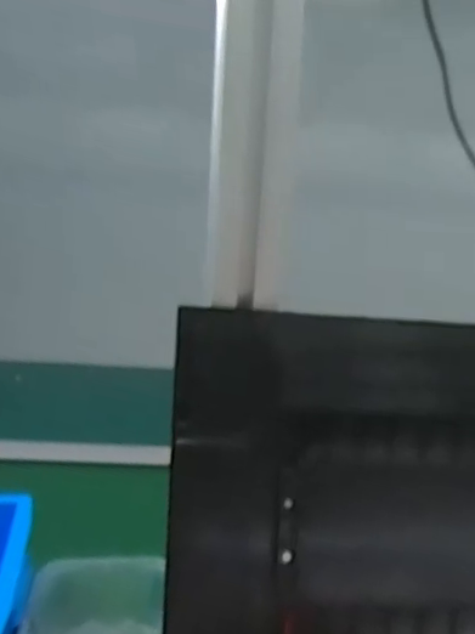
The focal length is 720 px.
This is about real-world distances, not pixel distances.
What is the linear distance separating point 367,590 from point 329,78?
0.65 m

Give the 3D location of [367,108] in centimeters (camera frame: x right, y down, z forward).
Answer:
(16.0, -25.6, 89.3)

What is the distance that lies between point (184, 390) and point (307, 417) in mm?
71

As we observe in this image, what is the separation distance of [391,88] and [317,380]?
0.60m

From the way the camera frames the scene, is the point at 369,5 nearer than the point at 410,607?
No

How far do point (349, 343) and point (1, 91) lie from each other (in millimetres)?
664

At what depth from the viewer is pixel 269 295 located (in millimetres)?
414

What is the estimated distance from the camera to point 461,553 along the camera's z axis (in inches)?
15.99

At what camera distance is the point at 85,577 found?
591 mm

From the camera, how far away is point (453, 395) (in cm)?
41.6

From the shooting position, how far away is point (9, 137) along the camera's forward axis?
92.7cm

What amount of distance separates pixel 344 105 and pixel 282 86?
520 mm

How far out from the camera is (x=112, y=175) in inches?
45.76

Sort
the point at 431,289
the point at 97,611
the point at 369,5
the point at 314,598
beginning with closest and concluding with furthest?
the point at 314,598 → the point at 97,611 → the point at 369,5 → the point at 431,289

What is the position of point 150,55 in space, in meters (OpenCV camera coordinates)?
(-0.123, -0.368, 1.023)

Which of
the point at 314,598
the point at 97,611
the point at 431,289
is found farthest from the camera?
the point at 431,289

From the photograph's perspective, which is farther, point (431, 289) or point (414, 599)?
point (431, 289)

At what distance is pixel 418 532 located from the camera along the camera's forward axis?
15.94 inches

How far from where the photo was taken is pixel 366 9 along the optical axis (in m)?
0.84

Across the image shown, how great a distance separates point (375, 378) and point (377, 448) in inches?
1.59

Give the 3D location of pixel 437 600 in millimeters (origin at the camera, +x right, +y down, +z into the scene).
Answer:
(114, 161, 400)

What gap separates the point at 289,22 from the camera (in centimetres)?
38.2

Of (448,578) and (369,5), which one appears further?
(369,5)
